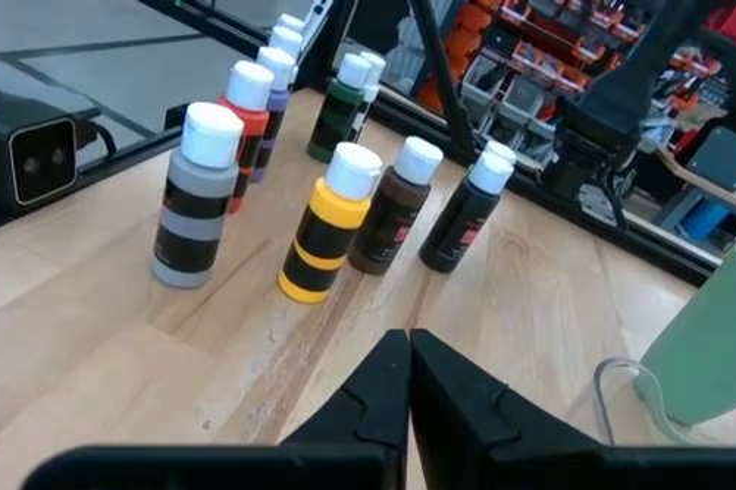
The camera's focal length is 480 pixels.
| the black bottle at 472,200 actual length (m) | 0.098 |
| the black bottle at 472,200 distance from lens (m) | 0.353 |
| 3D distance between the yellow bottle at 338,204 and the brown bottle at 404,188 (m) | 0.066 |
